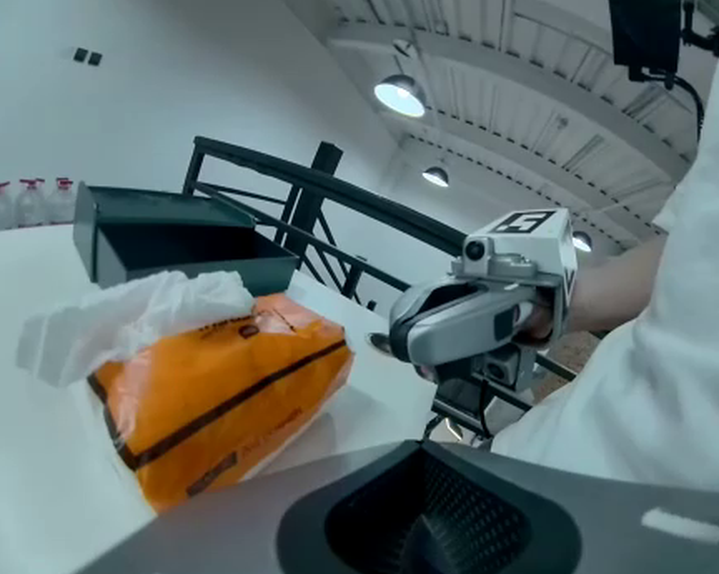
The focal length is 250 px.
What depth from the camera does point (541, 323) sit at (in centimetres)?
14.6

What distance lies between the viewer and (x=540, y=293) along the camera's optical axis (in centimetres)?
14.2

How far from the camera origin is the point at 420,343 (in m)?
0.118

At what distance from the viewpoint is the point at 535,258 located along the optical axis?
0.149 m

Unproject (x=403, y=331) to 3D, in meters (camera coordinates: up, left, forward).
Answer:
(-0.023, -0.022, 0.124)

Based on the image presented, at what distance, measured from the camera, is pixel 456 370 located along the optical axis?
152 mm

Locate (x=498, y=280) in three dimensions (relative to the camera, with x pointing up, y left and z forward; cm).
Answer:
(0.7, -9.7, 16.0)

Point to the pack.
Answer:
(220, 395)

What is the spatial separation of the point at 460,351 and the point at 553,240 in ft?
0.338

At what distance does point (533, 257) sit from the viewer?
15.0cm

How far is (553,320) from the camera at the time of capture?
14.2 cm

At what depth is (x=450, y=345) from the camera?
4.73 inches

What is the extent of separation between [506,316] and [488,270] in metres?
0.053
